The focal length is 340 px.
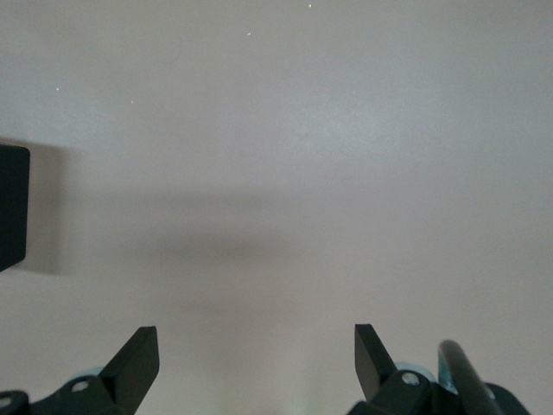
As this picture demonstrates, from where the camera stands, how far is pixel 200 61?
586mm

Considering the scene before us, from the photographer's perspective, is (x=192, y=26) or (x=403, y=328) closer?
(x=192, y=26)

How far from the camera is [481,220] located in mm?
610

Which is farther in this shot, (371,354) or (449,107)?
(449,107)

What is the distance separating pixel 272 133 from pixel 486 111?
14.79 inches

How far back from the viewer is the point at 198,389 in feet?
2.256

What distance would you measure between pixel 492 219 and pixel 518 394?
36.5 cm

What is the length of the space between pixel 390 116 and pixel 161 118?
41.1 cm

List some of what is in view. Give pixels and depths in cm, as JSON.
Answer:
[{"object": "box", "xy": [12, 207], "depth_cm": 59.2}]

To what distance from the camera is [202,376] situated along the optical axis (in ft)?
2.240

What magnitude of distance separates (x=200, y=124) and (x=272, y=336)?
43.1 centimetres

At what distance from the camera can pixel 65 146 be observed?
2.031 ft

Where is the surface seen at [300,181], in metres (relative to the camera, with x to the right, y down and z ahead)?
(0.039, -0.049, 0.612)

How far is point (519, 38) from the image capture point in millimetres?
559

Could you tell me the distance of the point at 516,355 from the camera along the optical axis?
2.126 ft

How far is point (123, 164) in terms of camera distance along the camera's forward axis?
62.0 cm

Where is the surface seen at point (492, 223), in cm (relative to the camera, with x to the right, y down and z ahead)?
(39.4, 2.7, 61.0)

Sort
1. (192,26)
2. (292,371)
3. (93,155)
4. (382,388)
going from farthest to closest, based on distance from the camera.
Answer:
(292,371) > (93,155) > (192,26) > (382,388)
